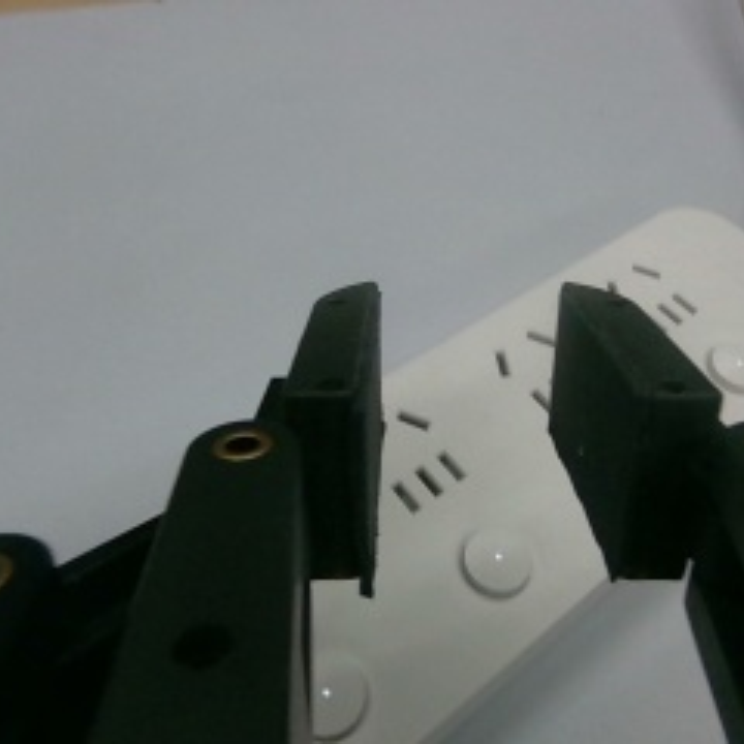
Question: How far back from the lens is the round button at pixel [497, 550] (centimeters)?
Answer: 14.3 cm

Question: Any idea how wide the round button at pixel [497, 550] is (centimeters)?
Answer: 1.4 cm

